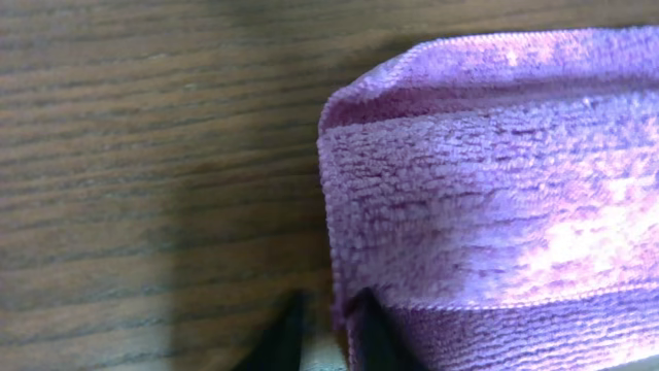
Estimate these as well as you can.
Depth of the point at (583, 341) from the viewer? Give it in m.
0.111
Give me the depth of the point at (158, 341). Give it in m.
0.102
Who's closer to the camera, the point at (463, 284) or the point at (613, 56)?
point at (463, 284)
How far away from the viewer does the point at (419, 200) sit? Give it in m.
0.103
